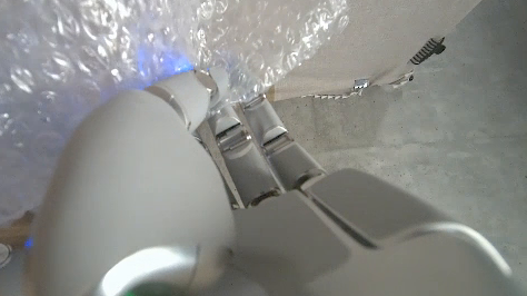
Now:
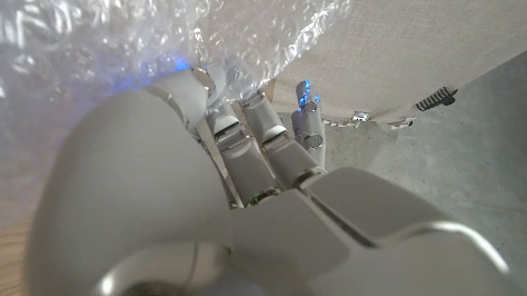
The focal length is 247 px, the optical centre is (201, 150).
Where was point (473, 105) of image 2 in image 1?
[472, 44]
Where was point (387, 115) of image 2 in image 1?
[385, 76]
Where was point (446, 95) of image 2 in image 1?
[435, 45]
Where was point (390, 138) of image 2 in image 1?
[395, 96]
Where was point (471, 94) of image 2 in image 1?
[468, 33]
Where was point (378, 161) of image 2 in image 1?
[387, 122]
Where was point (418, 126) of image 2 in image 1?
[420, 78]
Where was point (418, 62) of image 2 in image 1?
[398, 24]
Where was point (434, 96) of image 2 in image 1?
[424, 48]
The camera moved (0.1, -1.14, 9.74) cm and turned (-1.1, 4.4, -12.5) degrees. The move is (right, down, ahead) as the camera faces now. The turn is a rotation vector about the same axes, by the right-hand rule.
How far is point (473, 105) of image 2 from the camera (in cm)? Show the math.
In image 1: (472, 44)
Lens distortion: small, but non-square pixels can throw off triangulation
Depth by eye ≈ 96.9 cm
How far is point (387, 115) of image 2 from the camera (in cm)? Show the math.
In image 1: (385, 76)
Lens distortion: small, but non-square pixels can throw off triangulation
Depth by eye ≈ 87.8 cm
